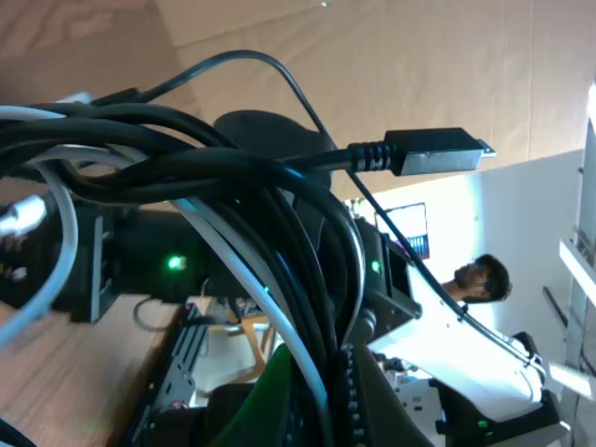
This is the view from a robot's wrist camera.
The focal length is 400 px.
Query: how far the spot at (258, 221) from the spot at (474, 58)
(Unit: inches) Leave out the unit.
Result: 32.4
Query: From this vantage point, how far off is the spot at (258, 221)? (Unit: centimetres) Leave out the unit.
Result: 9.4
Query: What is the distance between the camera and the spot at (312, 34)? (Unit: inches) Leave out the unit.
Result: 30.0
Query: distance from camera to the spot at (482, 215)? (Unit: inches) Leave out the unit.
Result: 147.2
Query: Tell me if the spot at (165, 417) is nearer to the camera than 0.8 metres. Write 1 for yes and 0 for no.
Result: 1
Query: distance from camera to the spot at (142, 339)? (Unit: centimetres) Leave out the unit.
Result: 55.0
